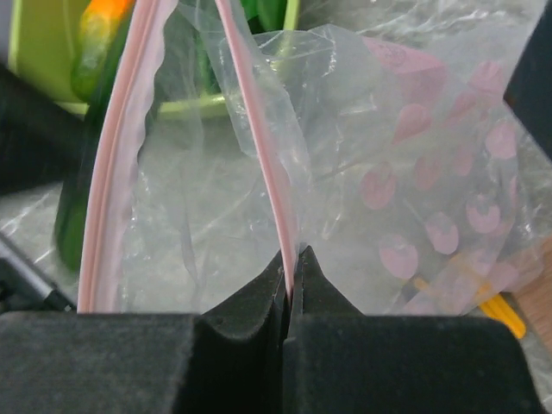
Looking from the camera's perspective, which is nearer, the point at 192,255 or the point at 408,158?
the point at 408,158

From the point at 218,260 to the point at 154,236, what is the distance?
0.075m

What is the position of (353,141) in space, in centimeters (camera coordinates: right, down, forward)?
(6.8, -5.7, 32.4)

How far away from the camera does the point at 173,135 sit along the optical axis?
0.399 m

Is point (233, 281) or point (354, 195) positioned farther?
point (233, 281)

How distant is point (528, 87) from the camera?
0.075 m

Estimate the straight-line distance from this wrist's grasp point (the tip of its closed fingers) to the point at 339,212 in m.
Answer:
0.186

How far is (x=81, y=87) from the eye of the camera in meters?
0.394

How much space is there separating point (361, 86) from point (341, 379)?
32.6cm

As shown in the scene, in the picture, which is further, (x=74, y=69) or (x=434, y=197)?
(x=74, y=69)

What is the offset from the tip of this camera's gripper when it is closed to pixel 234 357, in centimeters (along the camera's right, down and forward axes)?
(-1.3, 0.0, -10.4)

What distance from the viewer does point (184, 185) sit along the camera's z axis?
0.393m

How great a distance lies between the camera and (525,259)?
285 millimetres

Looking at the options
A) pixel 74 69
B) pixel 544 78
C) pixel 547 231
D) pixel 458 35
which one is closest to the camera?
pixel 544 78

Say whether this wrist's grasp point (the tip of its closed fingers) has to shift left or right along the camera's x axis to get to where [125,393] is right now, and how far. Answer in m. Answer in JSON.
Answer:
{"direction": "left", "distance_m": 0.020}

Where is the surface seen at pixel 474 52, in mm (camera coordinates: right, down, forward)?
(181, -141, 323)

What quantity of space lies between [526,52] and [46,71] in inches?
17.23

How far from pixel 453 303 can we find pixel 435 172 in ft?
0.366

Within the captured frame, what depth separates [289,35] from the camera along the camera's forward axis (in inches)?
11.81

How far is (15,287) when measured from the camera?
42.2 centimetres

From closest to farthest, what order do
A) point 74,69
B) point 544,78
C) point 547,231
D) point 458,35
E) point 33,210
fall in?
point 544,78 < point 547,231 < point 458,35 < point 74,69 < point 33,210

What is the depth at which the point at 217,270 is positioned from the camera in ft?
1.218

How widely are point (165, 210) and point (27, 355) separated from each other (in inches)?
14.68

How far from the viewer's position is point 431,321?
32 mm

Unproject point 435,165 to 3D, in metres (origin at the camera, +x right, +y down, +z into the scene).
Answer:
(0.139, -0.037, 0.315)

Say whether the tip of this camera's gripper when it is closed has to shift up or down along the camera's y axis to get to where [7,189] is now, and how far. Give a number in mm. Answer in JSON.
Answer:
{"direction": "up", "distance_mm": 25}
